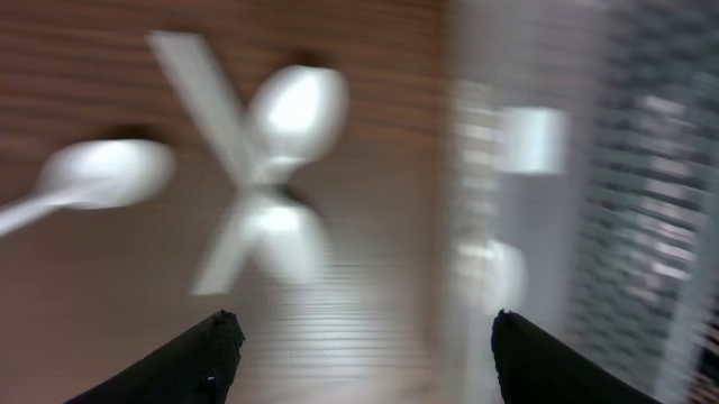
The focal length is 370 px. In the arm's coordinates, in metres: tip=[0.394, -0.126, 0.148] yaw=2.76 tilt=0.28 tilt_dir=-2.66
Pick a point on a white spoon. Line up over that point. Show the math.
White spoon: pixel (103, 174)
Spot straight below the gripper: (317, 195)
Offset right in the picture: about -0.126 m
Offset up in the picture: about 0.018 m
Picture right, in the arm's axes = (cos(yaw), sin(yaw)) = (cos(2.76), sin(2.76)) = (-0.928, 0.372)
Picture up, in the arm's axes = (-sin(yaw), cos(yaw)) = (-0.372, -0.928)
Move = offset right * picture right + offset up * picture up = -0.126 * (-0.928, 0.372) + 0.018 * (-0.372, -0.928) = (0.110, -0.064) m
New position = tip + move = (0.394, -0.126) + (0.110, -0.064) = (0.504, -0.190) m
Distance to move = sqrt(0.110^2 + (-0.064)^2) = 0.127 m
Already lined up (within 0.02 m)? 0.127 >= 0.02, so no
